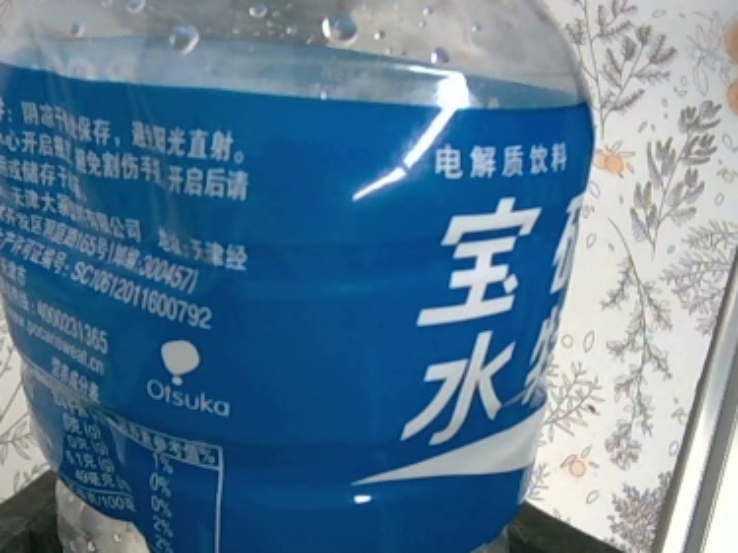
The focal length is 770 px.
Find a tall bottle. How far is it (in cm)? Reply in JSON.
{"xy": [282, 126], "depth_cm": 5.8}
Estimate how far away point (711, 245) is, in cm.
40.4
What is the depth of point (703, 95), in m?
0.43
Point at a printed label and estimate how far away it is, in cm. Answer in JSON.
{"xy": [282, 304], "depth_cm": 6.1}
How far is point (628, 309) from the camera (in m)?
0.39
